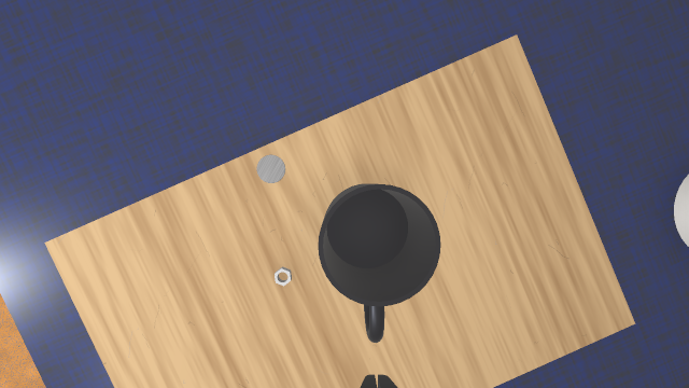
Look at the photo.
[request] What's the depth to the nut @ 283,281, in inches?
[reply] 11.3 in
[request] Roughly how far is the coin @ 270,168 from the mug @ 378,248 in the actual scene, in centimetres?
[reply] 11.1 cm
